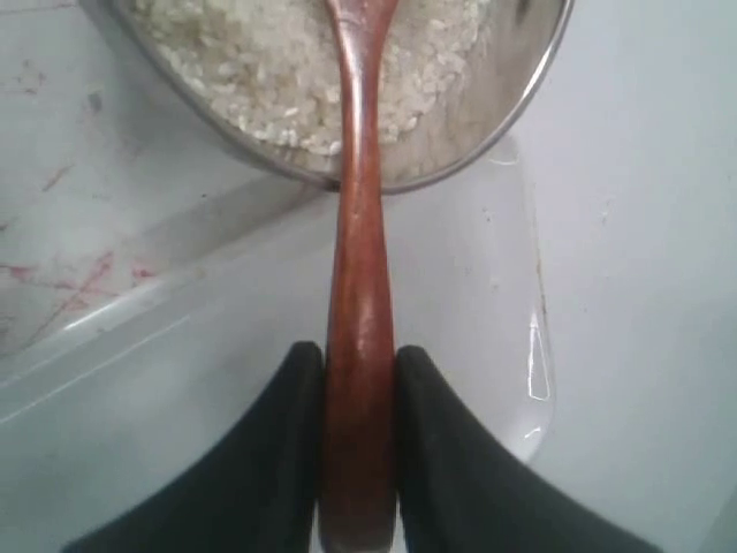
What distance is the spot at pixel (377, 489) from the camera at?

10.3 centimeters

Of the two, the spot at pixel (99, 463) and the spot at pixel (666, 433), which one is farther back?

The spot at pixel (666, 433)

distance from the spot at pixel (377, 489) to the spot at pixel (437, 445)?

2.8 centimeters

